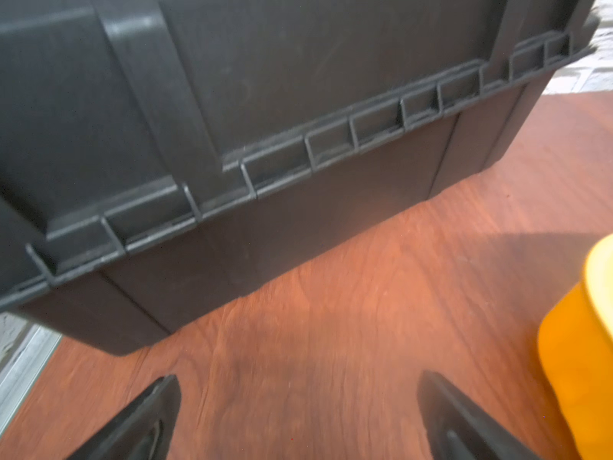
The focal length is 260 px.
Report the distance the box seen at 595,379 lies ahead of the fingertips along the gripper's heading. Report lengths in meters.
0.007 m

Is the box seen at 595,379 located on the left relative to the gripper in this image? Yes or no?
no

